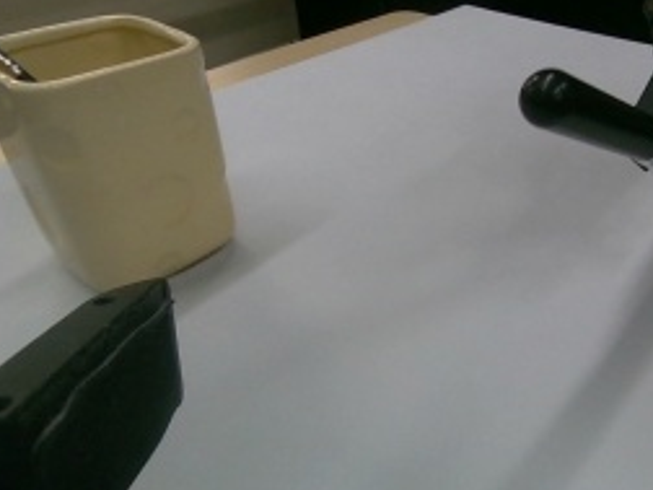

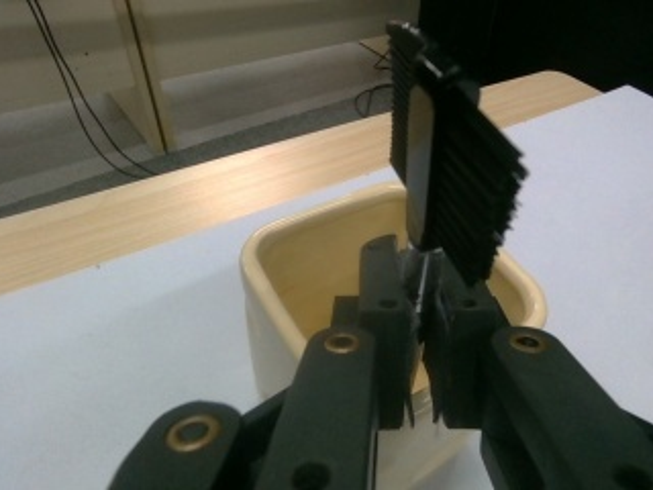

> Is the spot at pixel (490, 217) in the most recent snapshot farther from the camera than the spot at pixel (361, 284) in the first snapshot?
No.
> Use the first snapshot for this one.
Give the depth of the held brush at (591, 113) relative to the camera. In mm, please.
156
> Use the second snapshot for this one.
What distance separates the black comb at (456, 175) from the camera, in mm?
69
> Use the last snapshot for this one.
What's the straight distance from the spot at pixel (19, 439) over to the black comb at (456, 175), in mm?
231
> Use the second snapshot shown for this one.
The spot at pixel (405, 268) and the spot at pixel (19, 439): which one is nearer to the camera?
spot at pixel (405, 268)
